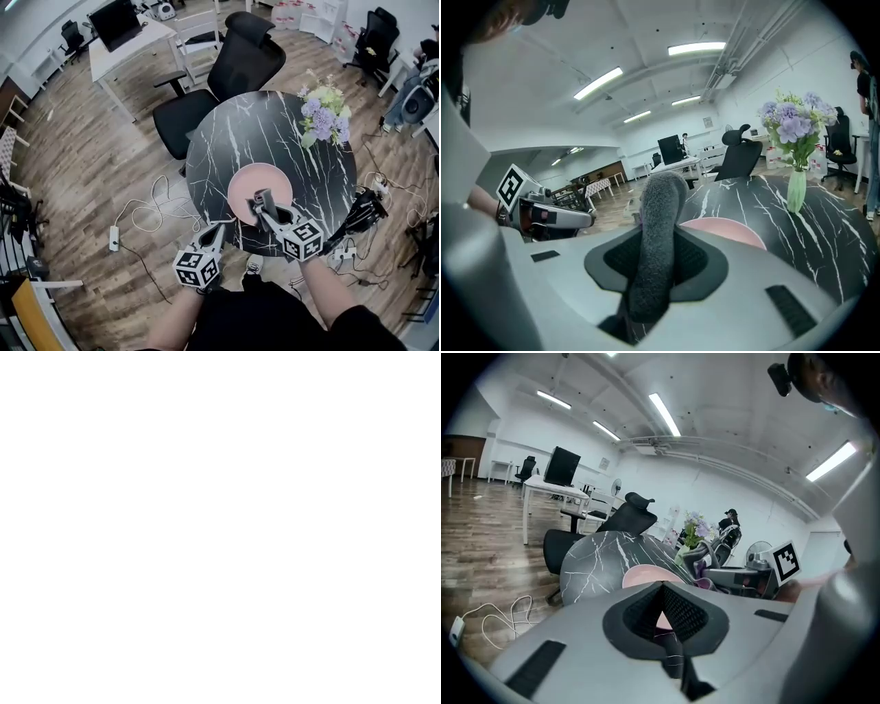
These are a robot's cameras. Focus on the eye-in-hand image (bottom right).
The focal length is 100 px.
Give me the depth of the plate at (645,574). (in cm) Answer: Approximately 37.2 cm
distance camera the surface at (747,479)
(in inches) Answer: Approximately 92.4 in
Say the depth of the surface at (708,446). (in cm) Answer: Approximately 253.1 cm
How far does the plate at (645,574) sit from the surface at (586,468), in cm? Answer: Approximately 555.3 cm
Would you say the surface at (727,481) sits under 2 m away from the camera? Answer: Nope
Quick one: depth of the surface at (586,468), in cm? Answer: Approximately 376.6 cm
